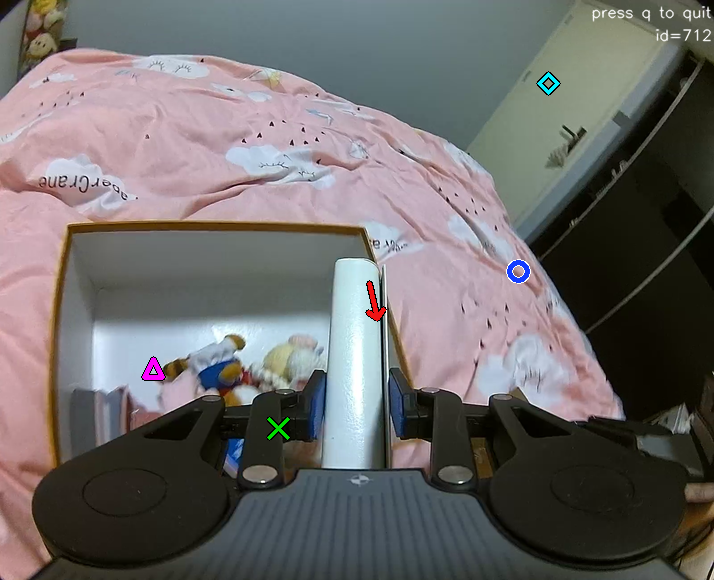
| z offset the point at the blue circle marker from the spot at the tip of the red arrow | 47.0 centimeters |
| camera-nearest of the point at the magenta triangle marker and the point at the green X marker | the point at the green X marker |
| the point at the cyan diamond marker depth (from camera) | 117.6 centimeters |
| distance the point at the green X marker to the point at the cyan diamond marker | 184.9 centimeters |
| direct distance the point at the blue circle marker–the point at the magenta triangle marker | 65.0 centimeters |
